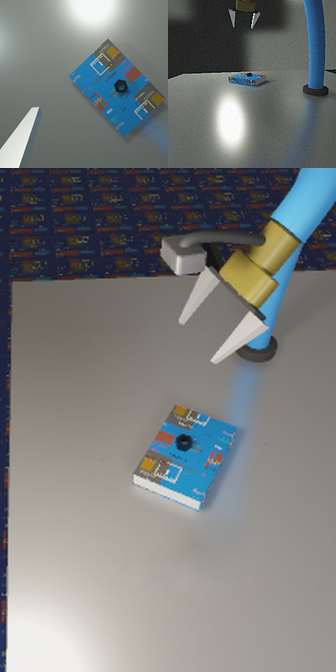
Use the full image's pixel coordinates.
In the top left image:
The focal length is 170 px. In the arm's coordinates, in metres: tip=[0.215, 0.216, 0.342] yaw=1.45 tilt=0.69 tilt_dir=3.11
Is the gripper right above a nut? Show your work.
Nut: pixel (121, 90)
Spot straight below the gripper: (111, 77)
Offset right in the image ≈ 0.018 m
Offset up in the image ≈ -0.027 m
Image right, in the arm's axes = (cos(yaw), sin(yaw)) = (cos(1.45), sin(1.45)) = (0.121, 0.993)
Image up, in the arm's axes = (-sin(yaw), cos(yaw)) = (-0.993, 0.121)
Move = offset right × image right + offset up × image up = 0.018 × (0.121, 0.993) + (-0.027) × (-0.993, 0.121) = (0.029, 0.015) m
Target = tip + move = (0.215, 0.216) + (0.029, 0.015) = (0.244, 0.231) m
Length of the move = √(0.029² + 0.015²) = 0.033 m
Lined up (within 0.02 m)? 0.033 ≥ 0.02, so no
